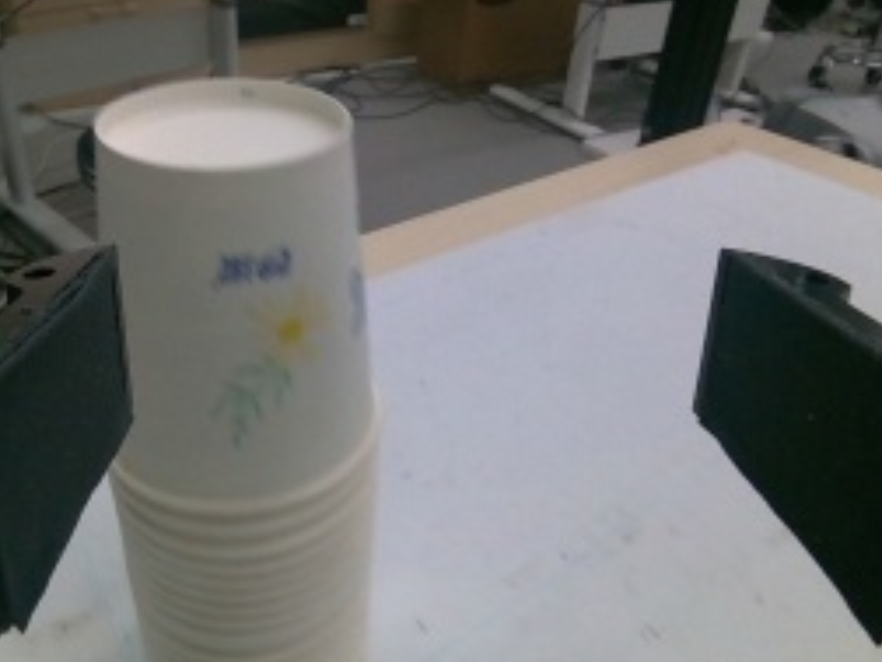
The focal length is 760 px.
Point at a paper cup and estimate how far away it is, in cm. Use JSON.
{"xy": [225, 176], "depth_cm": 13.8}
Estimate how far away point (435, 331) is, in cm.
41.2
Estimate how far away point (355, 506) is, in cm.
19.4
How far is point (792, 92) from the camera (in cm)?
199.8
